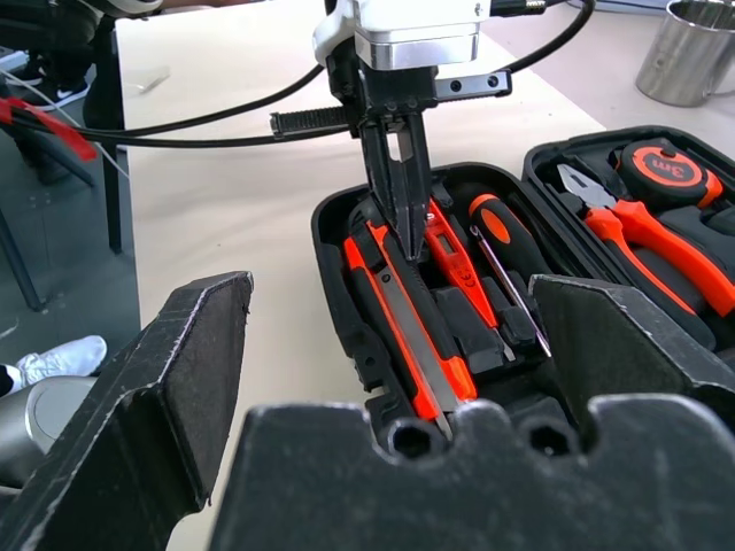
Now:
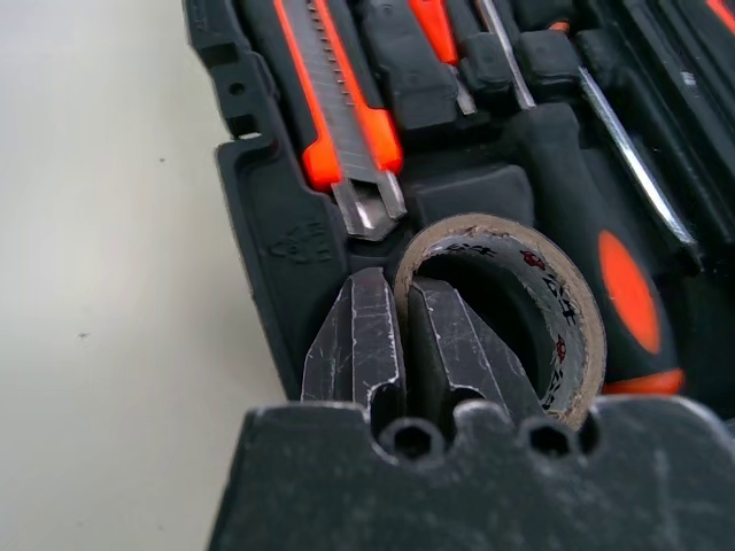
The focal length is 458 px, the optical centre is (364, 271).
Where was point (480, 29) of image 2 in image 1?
[510, 304]
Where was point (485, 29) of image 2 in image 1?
[513, 304]
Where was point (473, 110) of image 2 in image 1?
[514, 358]
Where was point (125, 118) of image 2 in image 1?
[282, 373]
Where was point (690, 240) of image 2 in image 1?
hidden
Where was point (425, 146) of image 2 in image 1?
[486, 379]
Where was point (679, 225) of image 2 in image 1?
hidden
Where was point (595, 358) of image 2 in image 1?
hidden
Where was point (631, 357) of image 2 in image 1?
hidden
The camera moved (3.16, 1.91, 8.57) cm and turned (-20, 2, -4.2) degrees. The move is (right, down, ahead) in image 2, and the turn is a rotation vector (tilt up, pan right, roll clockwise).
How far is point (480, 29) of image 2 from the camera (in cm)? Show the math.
In image 1: (510, 304)
Lens distortion: small
Without the rotation = (510, 304) rotated by (20, -2, 4.2) degrees = (500, 152)
Parallax in y = 152 - 29 = 123 px
Pixels from centre = 152 - 271 = -119 px
Depth = (focal length × move down - pixels from centre × move ahead) / parallax = (458 × 1.91 - (-119) × 8.57) / 123 = (874.78 - (-1019.83)) / 123 = 1894.61 / 123 = 15.4 cm
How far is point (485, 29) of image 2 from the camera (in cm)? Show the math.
In image 1: (513, 304)
Lens distortion: small
Without the rotation = (513, 304) rotated by (20, -2, 4.2) degrees = (503, 152)
Parallax in y = 152 - 29 = 123 px
Pixels from centre = 152 - 271 = -119 px
Depth = (focal length × move down - pixels from centre × move ahead) / parallax = (458 × 1.91 - (-119) × 8.57) / 123 = (874.78 - (-1019.83)) / 123 = 1894.61 / 123 = 15.4 cm
